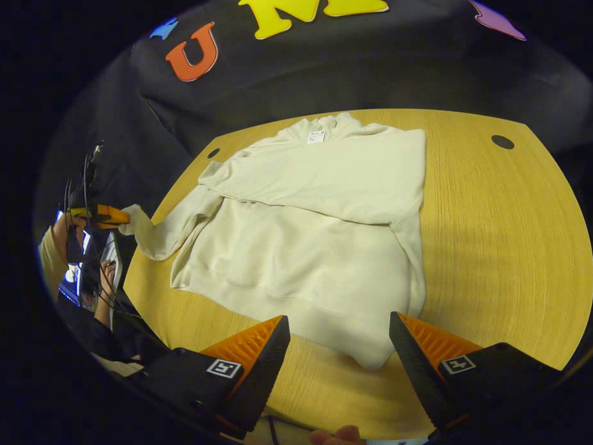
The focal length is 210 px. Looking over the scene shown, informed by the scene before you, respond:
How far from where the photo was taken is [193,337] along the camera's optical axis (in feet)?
0.896

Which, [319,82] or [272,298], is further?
[319,82]

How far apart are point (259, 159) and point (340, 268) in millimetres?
358

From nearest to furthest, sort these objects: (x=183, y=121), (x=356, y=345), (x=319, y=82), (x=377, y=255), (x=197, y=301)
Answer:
(x=356, y=345)
(x=377, y=255)
(x=197, y=301)
(x=319, y=82)
(x=183, y=121)

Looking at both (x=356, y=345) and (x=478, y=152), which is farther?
(x=478, y=152)

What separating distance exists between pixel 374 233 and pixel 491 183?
0.228m

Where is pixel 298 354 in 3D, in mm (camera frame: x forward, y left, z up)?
(200, 7, -178)

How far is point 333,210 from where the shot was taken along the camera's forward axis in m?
0.279

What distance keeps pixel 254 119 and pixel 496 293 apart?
32.96 inches

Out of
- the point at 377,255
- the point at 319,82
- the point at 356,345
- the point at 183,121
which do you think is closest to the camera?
the point at 356,345

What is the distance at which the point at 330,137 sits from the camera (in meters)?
0.422

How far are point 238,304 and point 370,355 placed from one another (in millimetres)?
192

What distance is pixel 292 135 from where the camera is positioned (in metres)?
0.487

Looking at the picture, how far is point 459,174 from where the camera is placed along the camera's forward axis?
245mm

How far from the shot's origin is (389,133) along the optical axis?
35.3cm

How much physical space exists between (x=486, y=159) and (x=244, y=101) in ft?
2.405

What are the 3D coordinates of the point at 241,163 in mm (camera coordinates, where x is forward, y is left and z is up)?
(478, 140, 161)

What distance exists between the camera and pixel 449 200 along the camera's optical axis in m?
0.230

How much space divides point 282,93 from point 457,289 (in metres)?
0.691

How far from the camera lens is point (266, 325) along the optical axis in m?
0.128

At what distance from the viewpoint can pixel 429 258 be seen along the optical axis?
0.664 ft

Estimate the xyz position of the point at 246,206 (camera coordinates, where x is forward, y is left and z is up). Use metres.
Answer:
(0.381, 0.095, 0.033)
